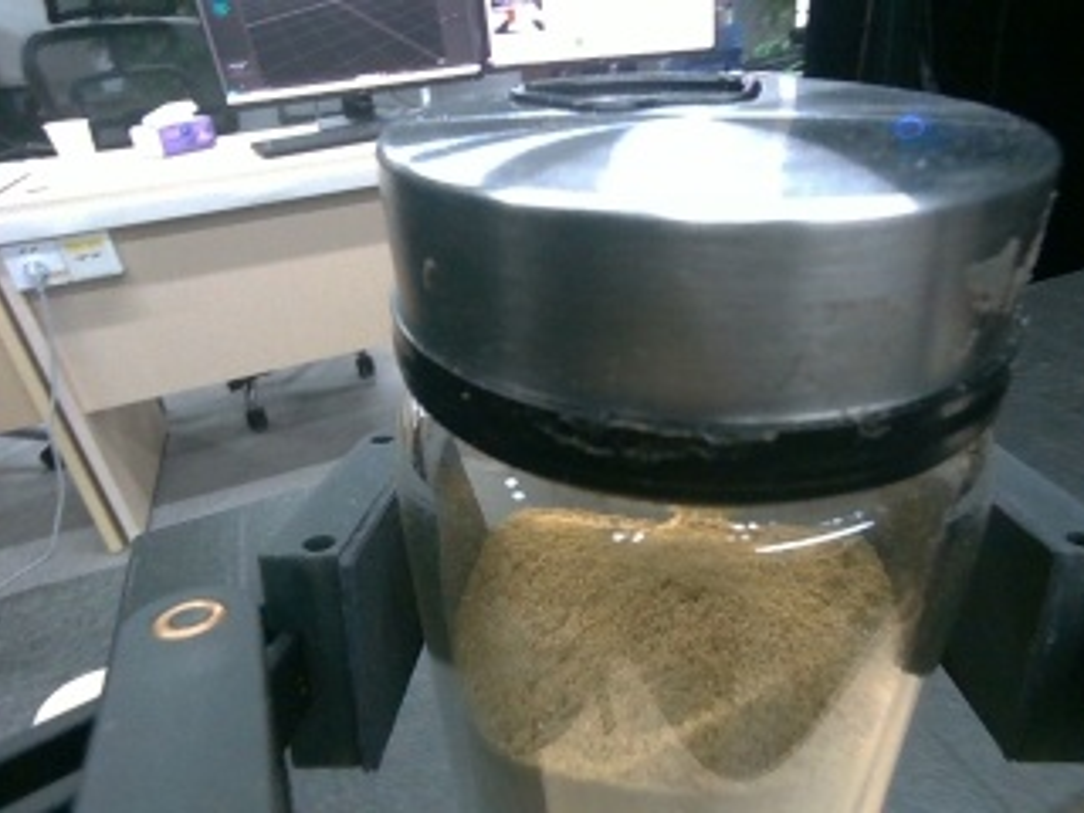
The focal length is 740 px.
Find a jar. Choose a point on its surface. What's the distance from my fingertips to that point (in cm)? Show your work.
Where the fingertips would meet: pixel (672, 449), depth: about 11.2 cm
Jar: pixel (713, 262), depth: about 5.0 cm
Forward = object depth - fingertip depth = 5.0 - 11.2 = -6.2 cm
Right of the fingertips: about -0.3 cm
Down from the fingertips: about -1.6 cm
Straight-line distance = sqrt(forward^2 + right^2 + down^2) = sqrt((-6.2)^2 + (-0.3)^2 + (-1.6)^2) = 6.4 cm
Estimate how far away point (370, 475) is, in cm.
8.3
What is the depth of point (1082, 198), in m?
1.212
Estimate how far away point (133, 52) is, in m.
1.944
